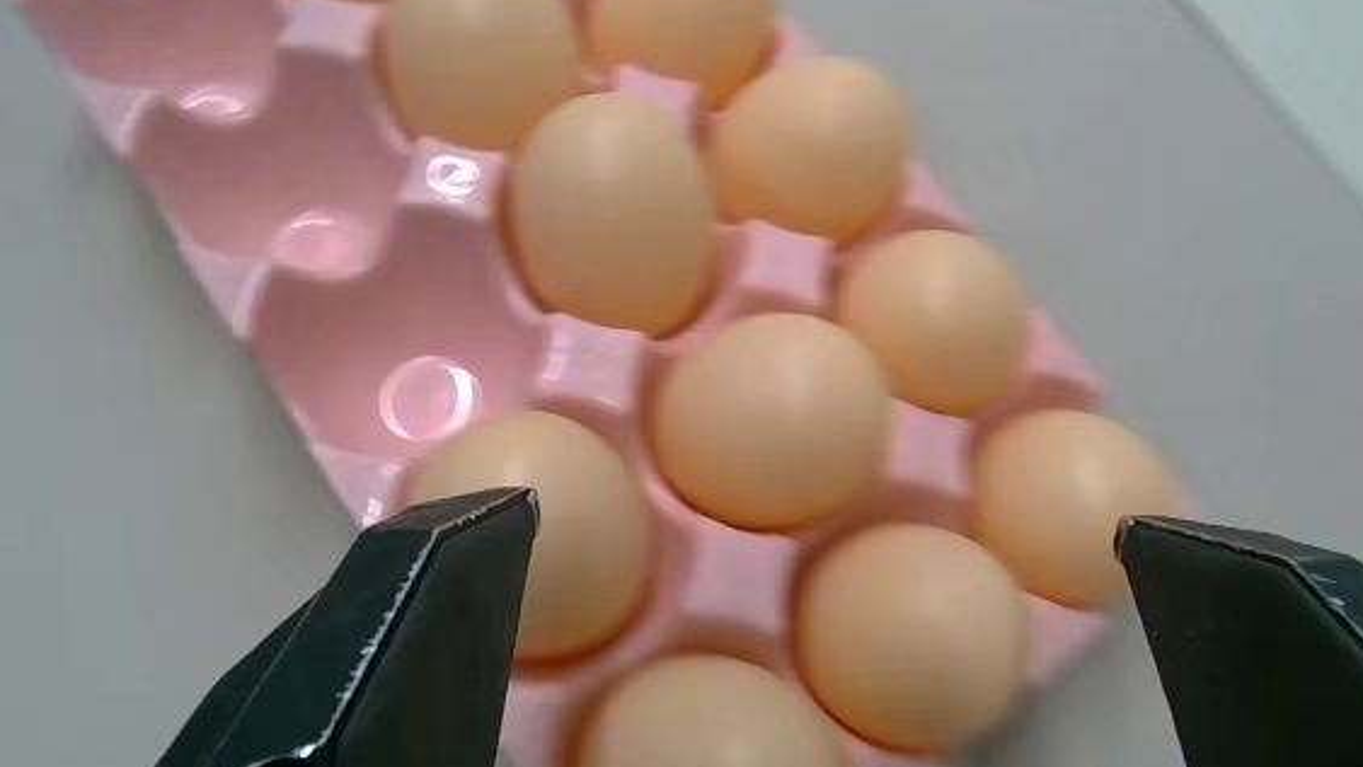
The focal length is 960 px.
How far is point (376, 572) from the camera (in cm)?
7.0
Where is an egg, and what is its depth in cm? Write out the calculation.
Position in the image: (611, 209)
Edges: (610, 93), (610, 325)
Span in pixels = 325 - 93 = 232 px
True span ≈ 4.4 cm
Distance = focal length · true span / span in pixels = 960 · 4.4 / 232 = 18.2 cm
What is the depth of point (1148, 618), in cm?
9.8
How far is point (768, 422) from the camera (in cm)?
16.4
